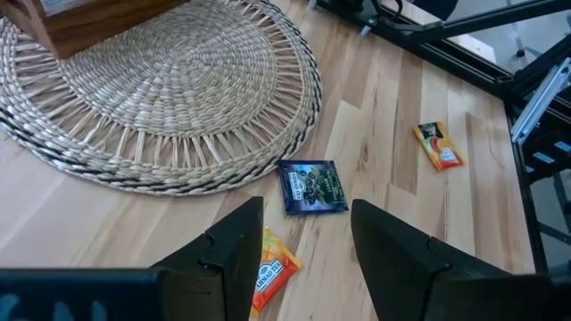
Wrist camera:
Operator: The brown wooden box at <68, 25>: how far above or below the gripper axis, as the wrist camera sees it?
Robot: Up 8.8 cm.
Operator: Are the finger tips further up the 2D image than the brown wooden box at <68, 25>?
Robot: No.
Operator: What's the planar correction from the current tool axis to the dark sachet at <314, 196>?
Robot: Right 1.9 cm, down 8.8 cm.
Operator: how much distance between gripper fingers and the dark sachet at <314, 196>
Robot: Around 21.2 cm.
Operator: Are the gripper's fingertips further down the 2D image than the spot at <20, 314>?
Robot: No.
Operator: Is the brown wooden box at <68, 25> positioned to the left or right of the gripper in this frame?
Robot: Left.
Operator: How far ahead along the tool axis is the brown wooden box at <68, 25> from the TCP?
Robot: Around 22.3 cm.
